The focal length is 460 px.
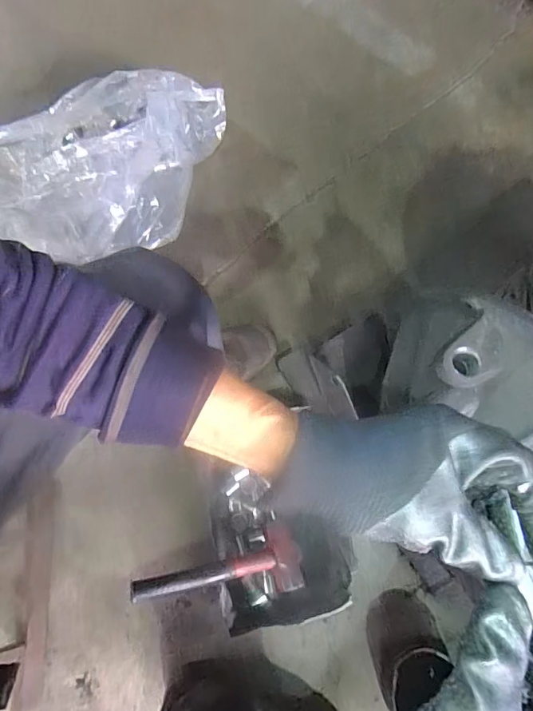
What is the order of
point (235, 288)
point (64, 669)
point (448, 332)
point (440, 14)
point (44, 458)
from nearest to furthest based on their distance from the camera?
point (44, 458), point (448, 332), point (64, 669), point (235, 288), point (440, 14)

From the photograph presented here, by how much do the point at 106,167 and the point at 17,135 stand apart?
0.560ft

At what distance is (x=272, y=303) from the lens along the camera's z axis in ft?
2.867

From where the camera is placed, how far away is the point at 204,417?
26.7cm

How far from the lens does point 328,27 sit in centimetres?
105.8

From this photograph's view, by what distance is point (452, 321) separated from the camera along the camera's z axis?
49.5cm

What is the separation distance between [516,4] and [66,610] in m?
1.485

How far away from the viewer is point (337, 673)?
0.665 metres

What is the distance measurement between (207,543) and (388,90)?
97.6cm

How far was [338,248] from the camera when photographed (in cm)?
89.3

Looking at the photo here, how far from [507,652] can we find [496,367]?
0.284 meters

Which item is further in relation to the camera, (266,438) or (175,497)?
(175,497)

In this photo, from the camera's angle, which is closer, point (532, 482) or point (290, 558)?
point (532, 482)

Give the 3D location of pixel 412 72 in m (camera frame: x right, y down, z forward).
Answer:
(0.322, -0.621, 1.002)

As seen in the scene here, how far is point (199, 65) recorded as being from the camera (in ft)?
4.131

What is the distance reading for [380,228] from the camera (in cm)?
94.2

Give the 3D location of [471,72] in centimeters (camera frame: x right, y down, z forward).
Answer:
(44.1, -60.9, 98.3)

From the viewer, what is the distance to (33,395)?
0.887 feet

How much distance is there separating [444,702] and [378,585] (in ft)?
1.737

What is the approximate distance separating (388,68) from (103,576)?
1.151 metres

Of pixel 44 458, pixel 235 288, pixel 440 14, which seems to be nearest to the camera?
pixel 44 458

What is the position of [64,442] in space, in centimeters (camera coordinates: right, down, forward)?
(-15.6, 6.7, 35.1)

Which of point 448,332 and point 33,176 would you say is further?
point 33,176
